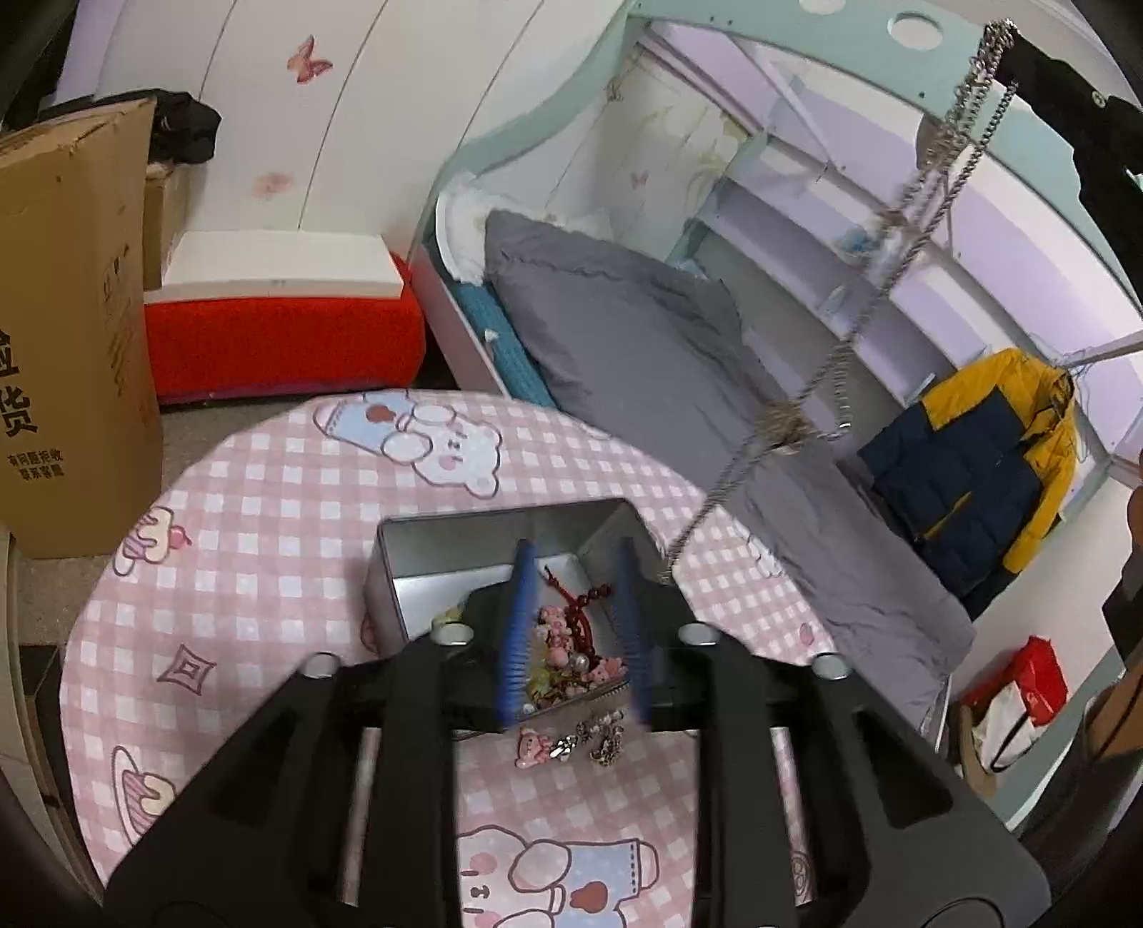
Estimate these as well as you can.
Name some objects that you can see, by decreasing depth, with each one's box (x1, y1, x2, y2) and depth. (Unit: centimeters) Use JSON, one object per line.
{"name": "white pillow", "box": [435, 171, 614, 285], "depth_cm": 111.4}
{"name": "gray blanket", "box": [486, 212, 974, 725], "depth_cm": 106.6}
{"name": "red stool", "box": [145, 255, 426, 404], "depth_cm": 81.7}
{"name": "white board", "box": [145, 230, 404, 303], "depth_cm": 77.1}
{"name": "gray metal box", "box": [364, 499, 662, 657], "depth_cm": 21.2}
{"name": "pink bear keychain", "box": [515, 728, 552, 770], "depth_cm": 18.2}

